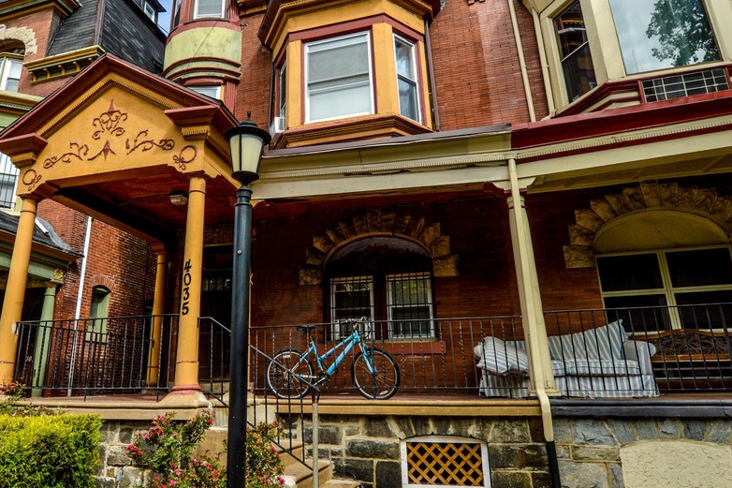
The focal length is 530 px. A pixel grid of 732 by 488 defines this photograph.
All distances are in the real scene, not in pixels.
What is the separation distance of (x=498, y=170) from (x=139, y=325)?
869 cm

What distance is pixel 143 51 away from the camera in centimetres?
1541

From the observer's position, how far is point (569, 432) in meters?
6.46

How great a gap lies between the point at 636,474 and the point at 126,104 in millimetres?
7889

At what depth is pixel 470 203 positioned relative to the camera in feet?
30.6

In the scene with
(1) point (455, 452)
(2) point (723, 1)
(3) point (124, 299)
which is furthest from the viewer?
(3) point (124, 299)

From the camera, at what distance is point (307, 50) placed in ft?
33.9

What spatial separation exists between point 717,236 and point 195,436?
26.5ft

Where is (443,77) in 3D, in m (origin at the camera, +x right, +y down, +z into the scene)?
(1.47, -3.29, 10.47)

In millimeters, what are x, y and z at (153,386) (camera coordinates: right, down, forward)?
(-3868, 2576, 9287)

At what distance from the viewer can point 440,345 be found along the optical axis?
8909 mm

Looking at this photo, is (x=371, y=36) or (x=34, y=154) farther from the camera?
(x=371, y=36)

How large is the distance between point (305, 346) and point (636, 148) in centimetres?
583

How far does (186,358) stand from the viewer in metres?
6.18

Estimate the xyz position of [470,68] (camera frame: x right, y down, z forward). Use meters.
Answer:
(1.96, -3.40, 10.36)

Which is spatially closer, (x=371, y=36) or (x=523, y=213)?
(x=523, y=213)

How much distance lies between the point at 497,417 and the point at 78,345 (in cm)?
858

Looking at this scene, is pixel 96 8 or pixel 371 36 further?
pixel 96 8

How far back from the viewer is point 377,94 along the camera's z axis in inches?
378

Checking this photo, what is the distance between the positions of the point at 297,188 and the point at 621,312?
17.8 ft

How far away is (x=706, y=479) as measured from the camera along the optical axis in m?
6.22

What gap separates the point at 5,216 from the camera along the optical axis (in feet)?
33.4

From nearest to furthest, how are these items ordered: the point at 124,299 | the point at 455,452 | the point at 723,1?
the point at 455,452, the point at 723,1, the point at 124,299
